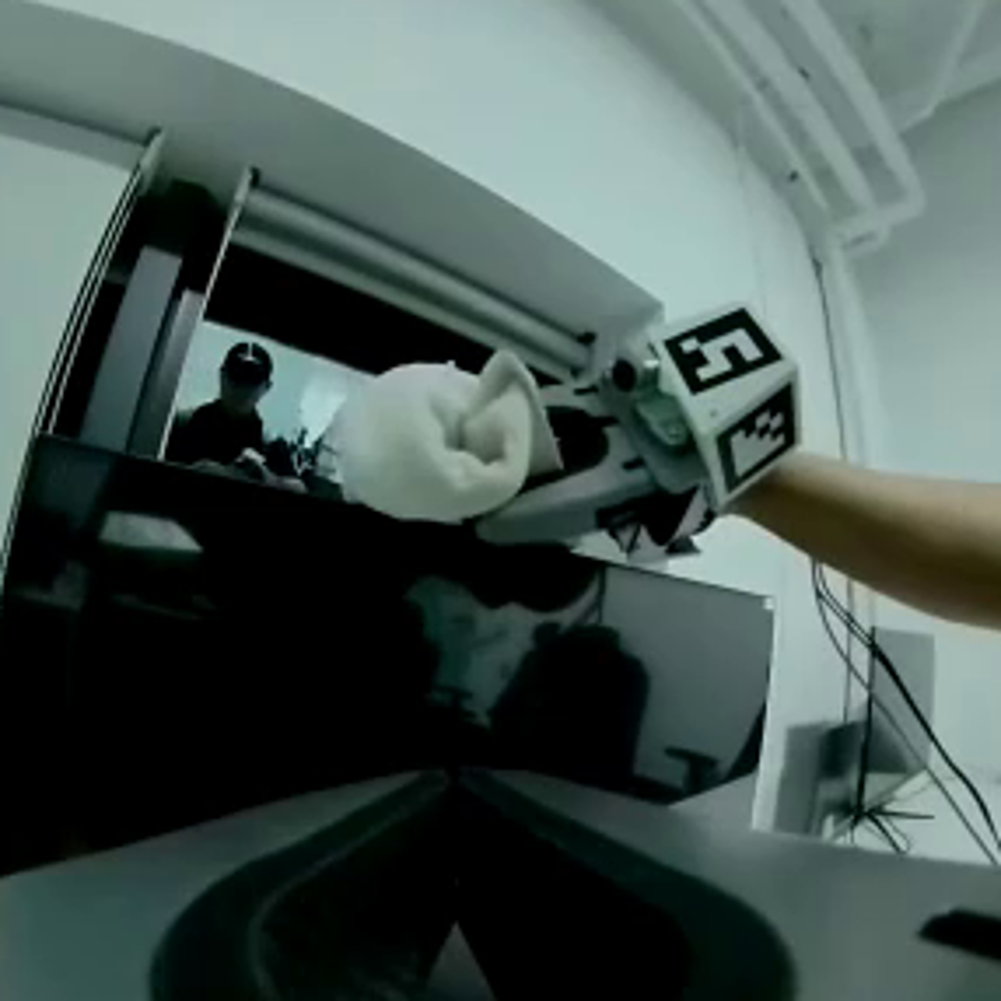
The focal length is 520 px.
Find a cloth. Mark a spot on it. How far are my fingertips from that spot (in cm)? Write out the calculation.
Where the fingertips would meet: at (487, 764), depth ≈ 11.0 cm
Cloth: at (439, 442), depth ≈ 23.4 cm
Forward = object depth - fingertip depth = 23.4 - 11.0 = 12.4 cm
Right of the fingertips ≈ -1.4 cm
Down from the fingertips ≈ -8.9 cm
Total distance = √(forward² + right² + down²) = √(12.4² + (-1.4)² + (-8.9)²) = 15.3 cm
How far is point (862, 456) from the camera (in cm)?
140.1
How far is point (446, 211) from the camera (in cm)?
72.2
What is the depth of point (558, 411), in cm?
31.0
